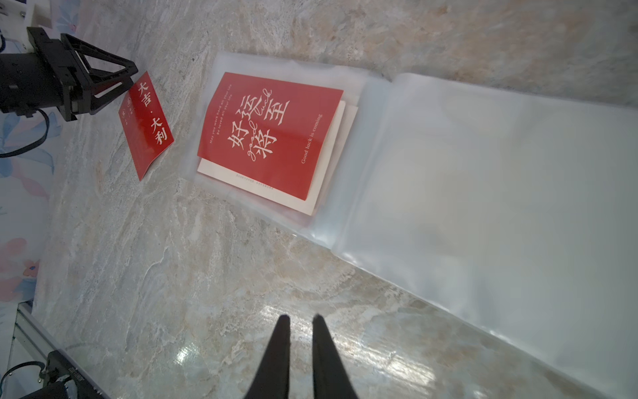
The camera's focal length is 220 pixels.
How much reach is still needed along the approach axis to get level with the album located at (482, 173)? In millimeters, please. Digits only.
91
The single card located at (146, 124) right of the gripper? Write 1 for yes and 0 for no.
0
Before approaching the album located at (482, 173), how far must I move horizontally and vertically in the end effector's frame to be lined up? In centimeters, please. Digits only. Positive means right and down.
12.8, -3.2
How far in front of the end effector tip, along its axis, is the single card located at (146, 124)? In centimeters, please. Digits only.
34.0
